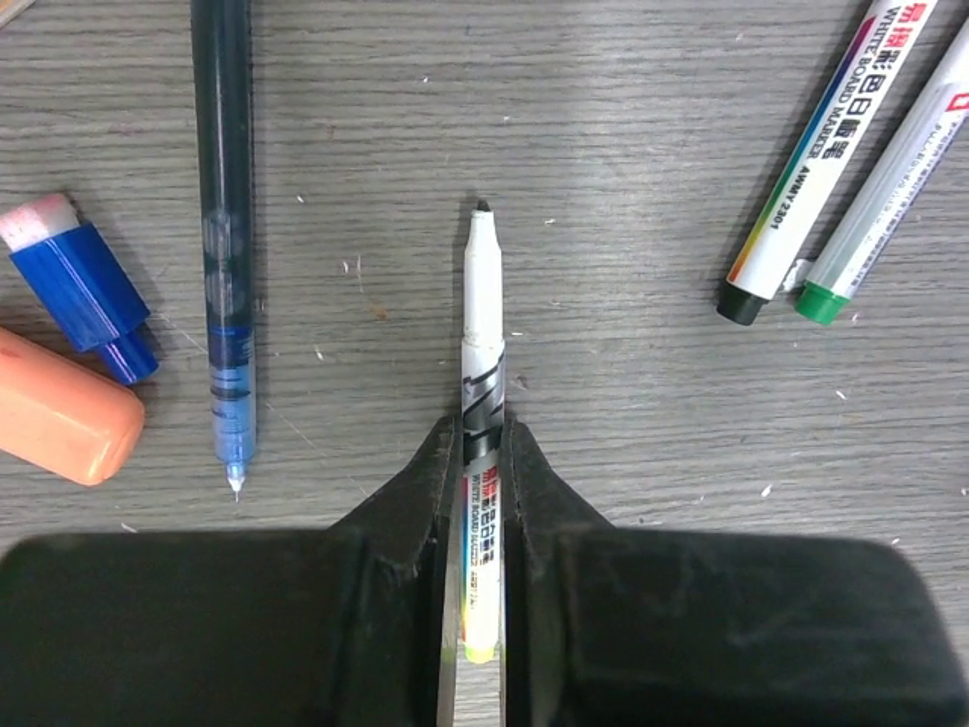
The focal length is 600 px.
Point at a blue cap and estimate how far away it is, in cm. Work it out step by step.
Position in the image: (71, 271)
Opposite edges: (49, 238), (146, 376)
Apparent span = √((146 − 49)² + (376 − 238)²) = 169 px
Real span ≈ 3.3 cm
Depth = focal length × real span / apparent span = 600 × 3.3 / 169 = 11.7 cm
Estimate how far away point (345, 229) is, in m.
0.13
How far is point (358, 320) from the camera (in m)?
0.14
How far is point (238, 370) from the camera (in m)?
0.13
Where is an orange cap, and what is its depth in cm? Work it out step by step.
Position in the image: (71, 423)
Opposite edges: (32, 462), (78, 365)
Apparent span = √((78 − 32)² + (462 − 365)²) = 107 px
Real span ≈ 2.3 cm
Depth = focal length × real span / apparent span = 600 × 2.3 / 107 = 12.9 cm
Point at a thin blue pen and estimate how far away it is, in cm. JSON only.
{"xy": [217, 193], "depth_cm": 11.7}
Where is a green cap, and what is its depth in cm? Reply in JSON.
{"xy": [819, 303], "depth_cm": 13.5}
